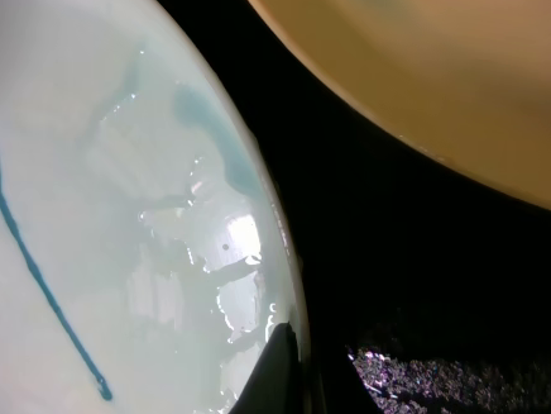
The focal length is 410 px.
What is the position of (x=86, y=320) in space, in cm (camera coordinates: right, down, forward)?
(-5.2, 3.2, 11.5)

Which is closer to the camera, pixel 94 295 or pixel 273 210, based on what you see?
pixel 273 210

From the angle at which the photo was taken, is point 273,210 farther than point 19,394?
No

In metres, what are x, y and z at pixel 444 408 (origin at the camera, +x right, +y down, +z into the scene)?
(0.038, 0.045, 0.090)

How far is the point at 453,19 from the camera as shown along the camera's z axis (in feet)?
0.214

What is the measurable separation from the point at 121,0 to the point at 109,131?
28mm

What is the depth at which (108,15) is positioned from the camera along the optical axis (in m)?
0.089

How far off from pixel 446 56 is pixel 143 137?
6.5 centimetres

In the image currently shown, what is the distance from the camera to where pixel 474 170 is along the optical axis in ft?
0.198

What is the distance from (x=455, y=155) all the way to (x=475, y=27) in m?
0.022

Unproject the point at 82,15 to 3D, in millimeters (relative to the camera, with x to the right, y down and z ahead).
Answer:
(-43, -42, 91)

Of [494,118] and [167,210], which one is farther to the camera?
[167,210]

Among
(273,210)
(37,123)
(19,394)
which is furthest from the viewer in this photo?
(19,394)

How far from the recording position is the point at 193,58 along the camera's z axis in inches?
3.41

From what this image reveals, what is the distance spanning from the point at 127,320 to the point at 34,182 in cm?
4.4

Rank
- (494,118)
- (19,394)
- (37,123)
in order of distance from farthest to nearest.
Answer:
1. (19,394)
2. (37,123)
3. (494,118)

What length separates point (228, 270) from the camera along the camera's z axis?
94 millimetres

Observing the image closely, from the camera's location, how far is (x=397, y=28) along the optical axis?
0.224ft

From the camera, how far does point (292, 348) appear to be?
7.8cm

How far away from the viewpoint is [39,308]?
0.402 feet

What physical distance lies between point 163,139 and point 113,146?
14mm

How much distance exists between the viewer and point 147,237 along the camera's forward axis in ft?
0.326

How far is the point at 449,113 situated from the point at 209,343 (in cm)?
7.5
